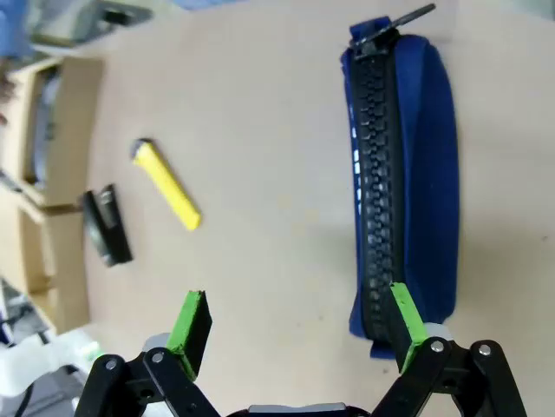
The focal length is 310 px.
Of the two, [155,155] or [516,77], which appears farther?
[155,155]

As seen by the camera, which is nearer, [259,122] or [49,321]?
[259,122]

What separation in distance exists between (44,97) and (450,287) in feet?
2.165

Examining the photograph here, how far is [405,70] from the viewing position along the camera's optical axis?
149mm

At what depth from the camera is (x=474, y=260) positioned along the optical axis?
0.213 m

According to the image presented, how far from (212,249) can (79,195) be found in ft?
0.990

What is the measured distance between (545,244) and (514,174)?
61mm

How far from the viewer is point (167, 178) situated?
36.0 cm

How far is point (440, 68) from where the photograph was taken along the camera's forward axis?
0.546ft

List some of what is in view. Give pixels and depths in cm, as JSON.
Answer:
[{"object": "table", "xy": [259, 131], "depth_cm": 29.8}]

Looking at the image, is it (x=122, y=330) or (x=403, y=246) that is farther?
(x=122, y=330)

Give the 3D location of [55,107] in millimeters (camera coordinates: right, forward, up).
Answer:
(-342, 383, 167)

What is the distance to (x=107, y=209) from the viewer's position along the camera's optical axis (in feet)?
1.393

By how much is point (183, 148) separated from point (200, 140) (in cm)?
2.9

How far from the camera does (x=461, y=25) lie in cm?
19.1

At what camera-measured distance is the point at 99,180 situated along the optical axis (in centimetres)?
45.7

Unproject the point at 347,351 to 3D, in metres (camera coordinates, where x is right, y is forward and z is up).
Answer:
(0.066, 0.277, -0.128)

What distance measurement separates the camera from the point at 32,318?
2.057 m
